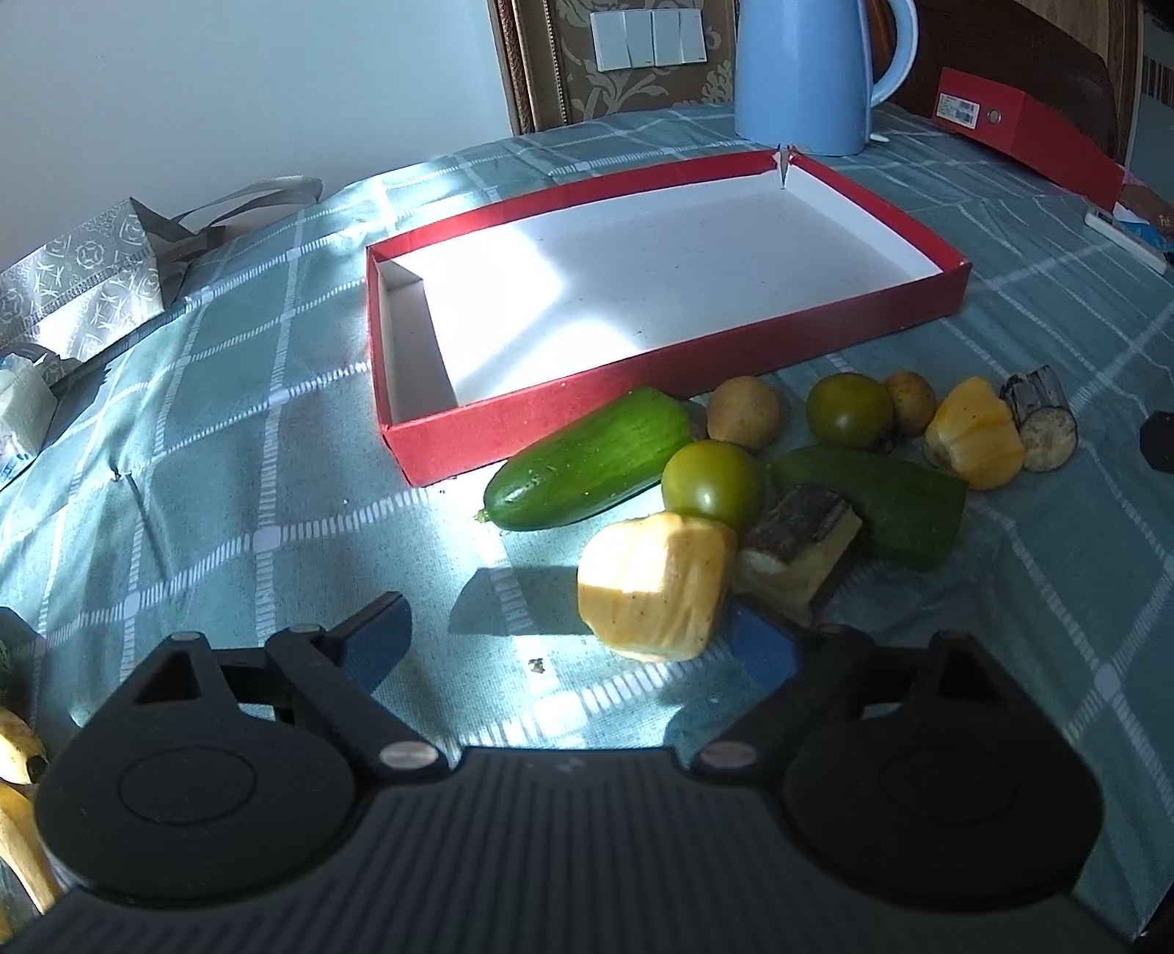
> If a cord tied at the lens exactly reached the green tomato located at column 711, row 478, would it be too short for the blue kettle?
Yes
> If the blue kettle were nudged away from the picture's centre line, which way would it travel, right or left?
Right
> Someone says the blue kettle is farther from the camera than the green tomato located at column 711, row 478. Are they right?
Yes
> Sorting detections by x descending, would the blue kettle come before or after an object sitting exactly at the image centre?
Before
